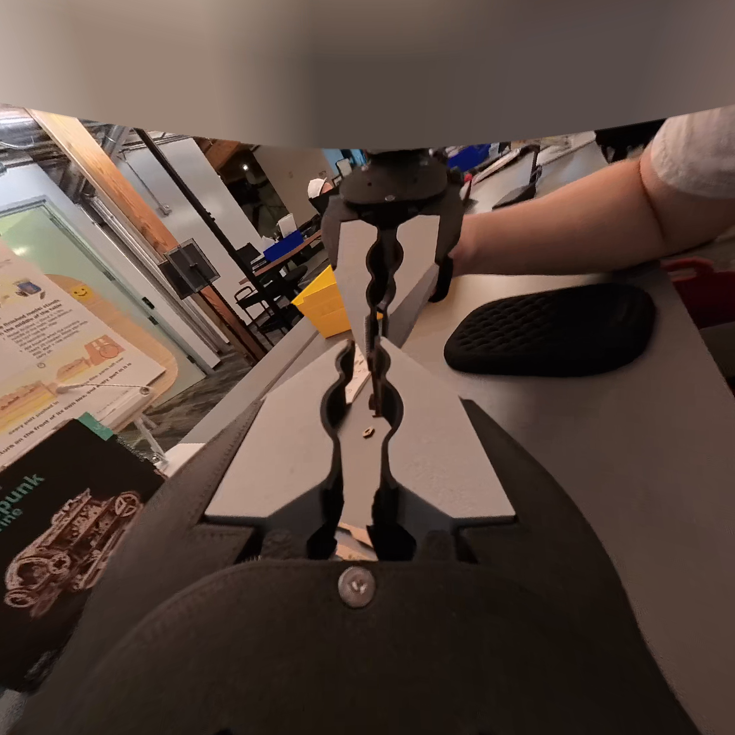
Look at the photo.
Tell me the distance between the camera and the spot at 408,393. (in millimetres)
approximately 98 mm
Ranking the spot at 68,150 and the spot at 199,346 by distance from the camera, which comes out farther?
the spot at 199,346
the depth at the spot at 62,204? (in millimetres)
approximately 3276 mm
how far the spot at 68,150 from the spot at 505,424
(in millimetres)
approximately 3567 mm
distance from camera to the spot at 505,424? (in millimetres)
approximately 264 mm
Depth of the spot at 729,583 from the viewer? (in millimetres)
approximately 137 mm
So is the spot at 379,251 further from the camera than 500 mm, would you say?
no
